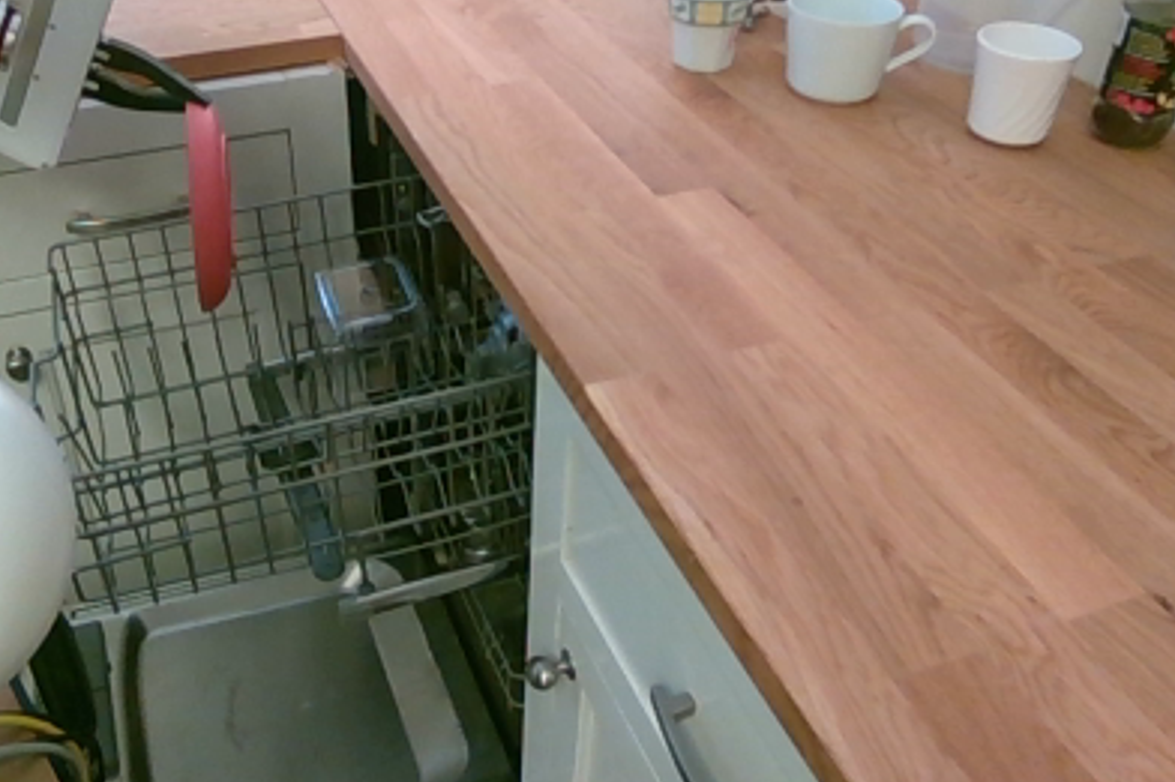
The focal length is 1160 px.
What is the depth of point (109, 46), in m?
0.95
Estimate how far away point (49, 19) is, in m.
0.93
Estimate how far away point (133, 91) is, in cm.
97.2
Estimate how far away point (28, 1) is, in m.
0.92
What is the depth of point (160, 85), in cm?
97.3
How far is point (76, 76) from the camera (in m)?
0.95
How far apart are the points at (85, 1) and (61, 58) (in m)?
0.05
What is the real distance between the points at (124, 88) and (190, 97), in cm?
5.4
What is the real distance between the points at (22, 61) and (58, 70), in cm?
2.9
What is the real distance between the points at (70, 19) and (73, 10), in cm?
0.8
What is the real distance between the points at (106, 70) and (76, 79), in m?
0.03
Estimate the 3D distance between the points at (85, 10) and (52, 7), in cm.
2.5
